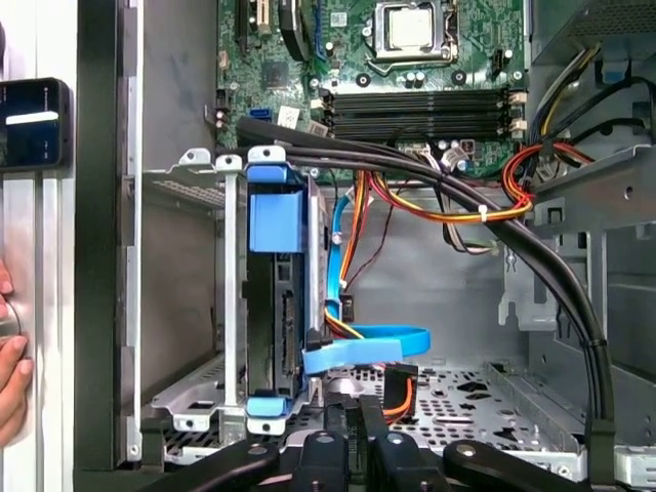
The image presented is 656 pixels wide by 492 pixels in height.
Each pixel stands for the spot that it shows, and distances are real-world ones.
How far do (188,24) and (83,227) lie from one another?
0.189 metres

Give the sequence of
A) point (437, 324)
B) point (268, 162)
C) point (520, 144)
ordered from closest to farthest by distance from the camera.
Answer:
point (268, 162) → point (520, 144) → point (437, 324)

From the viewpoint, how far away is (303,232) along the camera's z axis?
0.648 feet

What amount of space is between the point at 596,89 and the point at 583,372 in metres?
0.223

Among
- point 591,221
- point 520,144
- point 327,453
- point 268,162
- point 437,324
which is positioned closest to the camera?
point 327,453

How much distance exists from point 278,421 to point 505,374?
20.8cm

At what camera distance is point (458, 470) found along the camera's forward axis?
101 mm

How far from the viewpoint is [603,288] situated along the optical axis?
0.684ft

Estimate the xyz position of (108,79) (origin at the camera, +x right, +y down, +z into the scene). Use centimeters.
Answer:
(-9.6, -7.5, 17.5)

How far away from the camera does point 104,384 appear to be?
173 mm

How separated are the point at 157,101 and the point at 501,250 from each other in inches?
10.79

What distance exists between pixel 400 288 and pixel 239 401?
181 mm

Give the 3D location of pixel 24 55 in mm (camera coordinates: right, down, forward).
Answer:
(-280, -180, 369)

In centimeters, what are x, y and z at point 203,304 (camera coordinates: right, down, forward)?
(-9.6, 4.1, 31.1)

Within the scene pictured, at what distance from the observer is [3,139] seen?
356mm

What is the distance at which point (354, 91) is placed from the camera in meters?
0.324

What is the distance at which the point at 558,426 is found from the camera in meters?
0.196

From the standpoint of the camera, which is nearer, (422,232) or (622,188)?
(622,188)

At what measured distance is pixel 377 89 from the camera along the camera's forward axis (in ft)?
1.058

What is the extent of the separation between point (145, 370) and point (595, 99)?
1.124 ft

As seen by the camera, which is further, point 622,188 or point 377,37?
point 377,37

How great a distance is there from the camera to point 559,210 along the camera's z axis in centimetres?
27.0

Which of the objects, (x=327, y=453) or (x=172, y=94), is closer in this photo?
(x=327, y=453)
